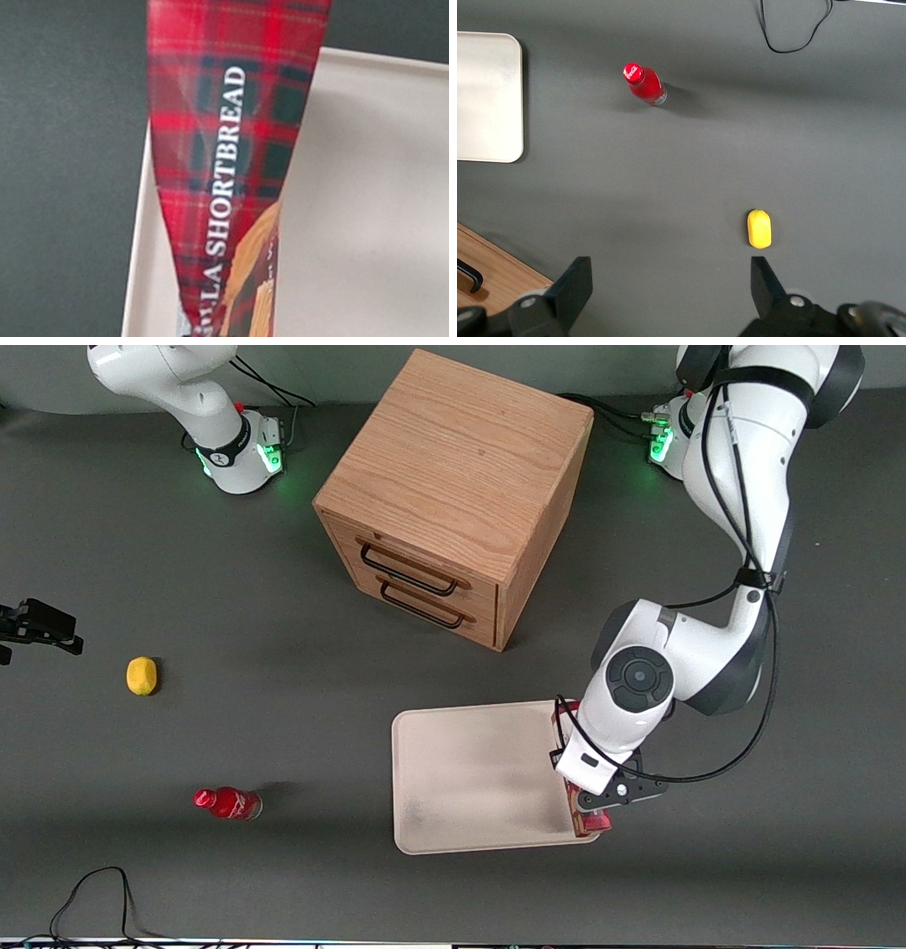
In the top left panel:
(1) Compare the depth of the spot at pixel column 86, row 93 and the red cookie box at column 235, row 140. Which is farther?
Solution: the spot at pixel column 86, row 93
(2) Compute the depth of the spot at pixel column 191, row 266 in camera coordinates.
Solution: 12.5 cm
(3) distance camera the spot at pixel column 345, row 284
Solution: 28.7 cm
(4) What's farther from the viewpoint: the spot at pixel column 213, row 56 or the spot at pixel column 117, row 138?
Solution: the spot at pixel column 117, row 138
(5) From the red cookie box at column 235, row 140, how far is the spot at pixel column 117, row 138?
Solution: 17.8 cm
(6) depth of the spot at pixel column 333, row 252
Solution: 28.7 cm
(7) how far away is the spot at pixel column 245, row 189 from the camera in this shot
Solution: 12.3 cm
